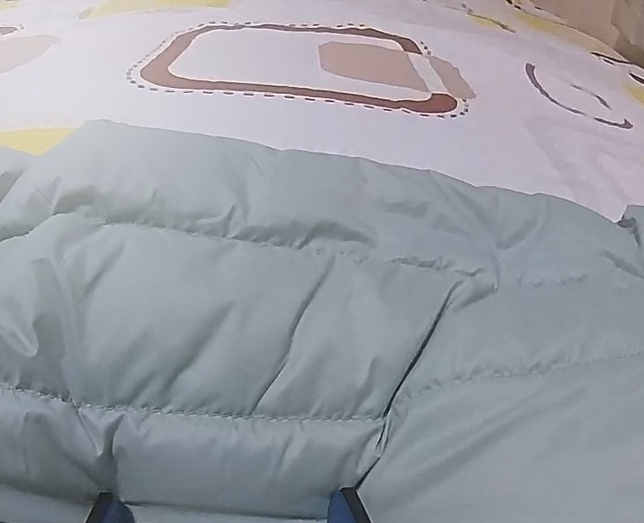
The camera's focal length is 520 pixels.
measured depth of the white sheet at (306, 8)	0.629 m
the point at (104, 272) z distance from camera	0.112 m
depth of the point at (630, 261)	0.190 m
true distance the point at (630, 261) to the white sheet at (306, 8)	0.564 m
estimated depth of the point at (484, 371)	0.133 m
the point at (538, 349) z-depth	0.143 m
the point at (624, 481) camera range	0.110 m
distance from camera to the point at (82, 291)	0.108 m
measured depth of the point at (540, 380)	0.134 m
